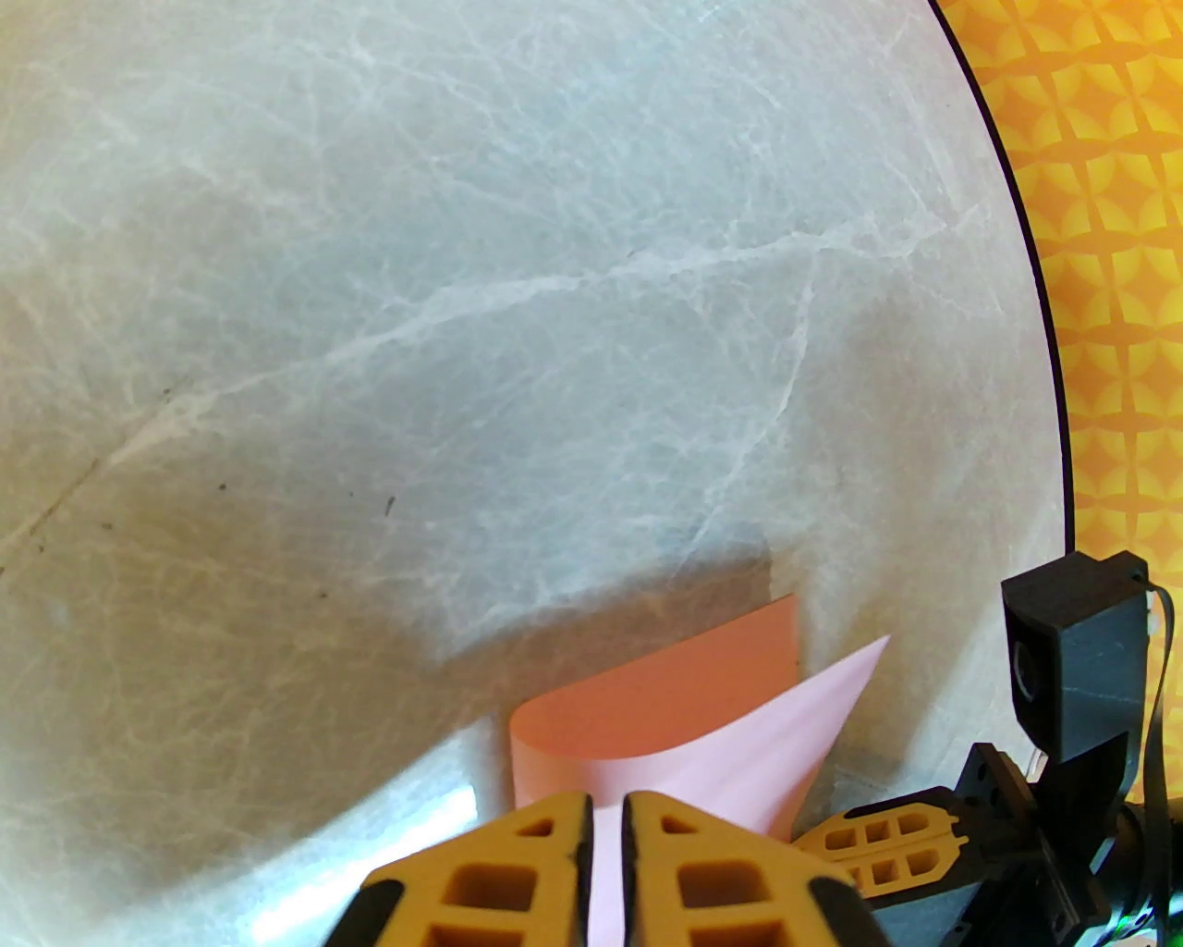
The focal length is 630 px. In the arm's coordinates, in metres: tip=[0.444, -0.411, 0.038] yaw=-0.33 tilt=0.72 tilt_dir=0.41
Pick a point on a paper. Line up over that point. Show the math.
Paper: at (708, 721)
Where the gripper would land: (497, 742)
Error right in the image ≈ 0.051 m
Error up in the image ≈ -0.006 m (measured in the arm's xy plane; from this camera angle, the point appears above the landing spot)
Image right, in the arm's axes = (cos(yaw), sin(yaw)) = (cos(-0.33), sin(-0.33)) = (0.946, -0.324)
Image up, in the arm's axes = (-sin(yaw), cos(yaw)) = (0.324, 0.946)
Move = error right × image right + error up × image up = 0.051 × (0.946, -0.324) + (-0.006) × (0.324, 0.946) = (0.046, -0.022) m
Goal = tip + move = (0.444, -0.411) + (0.046, -0.022) = (0.490, -0.433) m
Distance to move = √(0.046² + (-0.022)²) = 0.051 m
Lined up already (within 0.02 m)? 0.051 ≥ 0.02, so no
